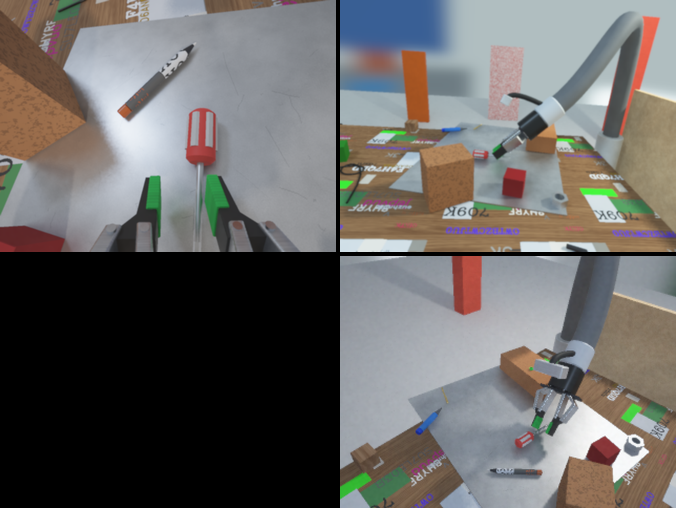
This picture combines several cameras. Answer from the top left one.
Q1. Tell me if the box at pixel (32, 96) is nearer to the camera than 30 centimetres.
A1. yes

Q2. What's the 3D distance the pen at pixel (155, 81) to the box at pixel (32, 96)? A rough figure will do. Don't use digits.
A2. ten centimetres

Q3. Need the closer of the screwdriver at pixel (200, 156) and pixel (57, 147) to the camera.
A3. the screwdriver at pixel (200, 156)

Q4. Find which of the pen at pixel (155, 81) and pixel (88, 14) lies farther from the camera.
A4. pixel (88, 14)

